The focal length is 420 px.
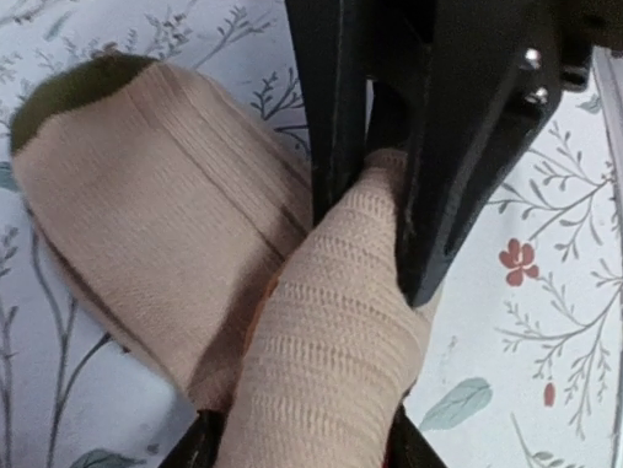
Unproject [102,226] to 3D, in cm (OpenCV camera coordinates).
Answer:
(-6.0, -0.2, 11.0)

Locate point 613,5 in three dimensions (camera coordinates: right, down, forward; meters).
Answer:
(0.069, -0.051, 0.068)

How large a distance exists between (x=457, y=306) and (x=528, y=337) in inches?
1.19

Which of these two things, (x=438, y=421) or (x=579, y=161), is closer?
(x=438, y=421)

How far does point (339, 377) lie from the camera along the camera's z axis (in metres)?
0.075

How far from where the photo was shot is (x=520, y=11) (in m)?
0.062

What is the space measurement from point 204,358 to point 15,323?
2.54 inches

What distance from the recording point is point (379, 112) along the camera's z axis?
0.421 ft

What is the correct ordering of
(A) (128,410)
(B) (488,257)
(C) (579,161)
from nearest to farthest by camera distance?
(A) (128,410)
(B) (488,257)
(C) (579,161)

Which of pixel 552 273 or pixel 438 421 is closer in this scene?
pixel 438 421

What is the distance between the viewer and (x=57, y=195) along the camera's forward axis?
109 millimetres

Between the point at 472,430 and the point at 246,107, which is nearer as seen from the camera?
the point at 472,430

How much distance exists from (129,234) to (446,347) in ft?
0.332

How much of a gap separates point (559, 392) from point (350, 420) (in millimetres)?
98

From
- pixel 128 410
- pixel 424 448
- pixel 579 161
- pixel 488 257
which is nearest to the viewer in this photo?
pixel 424 448

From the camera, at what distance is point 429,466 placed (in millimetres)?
69

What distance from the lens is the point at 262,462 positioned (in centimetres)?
6.5

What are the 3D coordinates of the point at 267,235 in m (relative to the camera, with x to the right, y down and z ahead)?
(-0.012, 0.000, 0.118)

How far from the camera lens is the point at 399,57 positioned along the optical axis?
11.3cm

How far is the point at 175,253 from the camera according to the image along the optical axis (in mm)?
111

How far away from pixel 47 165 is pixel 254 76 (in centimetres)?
8.5

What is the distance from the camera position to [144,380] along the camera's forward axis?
0.108 metres

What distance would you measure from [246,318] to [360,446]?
1.95 inches
